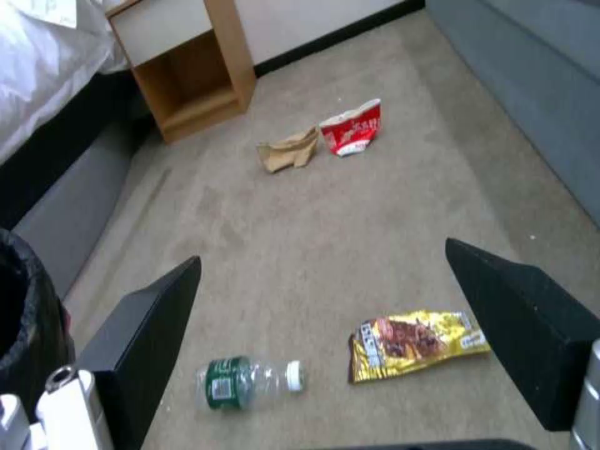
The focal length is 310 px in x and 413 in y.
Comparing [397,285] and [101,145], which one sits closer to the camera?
[397,285]

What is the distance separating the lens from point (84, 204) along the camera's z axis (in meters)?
1.02

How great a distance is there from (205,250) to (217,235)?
43 mm

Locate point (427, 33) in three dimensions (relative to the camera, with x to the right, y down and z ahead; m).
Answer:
(0.491, -0.540, 1.172)

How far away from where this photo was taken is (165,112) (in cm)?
140.9

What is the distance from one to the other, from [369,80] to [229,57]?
1.841ft

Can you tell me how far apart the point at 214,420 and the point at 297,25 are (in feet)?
4.36

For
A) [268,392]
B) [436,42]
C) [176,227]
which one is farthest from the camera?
[436,42]

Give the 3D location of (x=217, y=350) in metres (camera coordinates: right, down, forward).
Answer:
(-0.154, 0.181, 0.584)

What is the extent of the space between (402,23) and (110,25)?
1.18m

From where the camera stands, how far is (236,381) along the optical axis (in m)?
0.46

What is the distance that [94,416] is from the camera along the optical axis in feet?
0.22

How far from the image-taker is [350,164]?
2.659ft

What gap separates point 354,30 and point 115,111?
1.07 m

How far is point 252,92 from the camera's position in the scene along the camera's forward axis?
4.700 ft

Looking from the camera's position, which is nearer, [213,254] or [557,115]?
[557,115]

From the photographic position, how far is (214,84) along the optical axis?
1.53m

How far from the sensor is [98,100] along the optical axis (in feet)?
3.82

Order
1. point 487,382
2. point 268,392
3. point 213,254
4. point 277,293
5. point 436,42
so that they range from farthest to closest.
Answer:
point 436,42 → point 213,254 → point 277,293 → point 268,392 → point 487,382

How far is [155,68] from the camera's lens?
1.38m

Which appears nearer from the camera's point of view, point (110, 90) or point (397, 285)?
point (397, 285)

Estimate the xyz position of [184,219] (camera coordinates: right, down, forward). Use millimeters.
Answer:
(-343, -6, 931)

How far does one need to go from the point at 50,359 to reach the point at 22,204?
0.67 metres
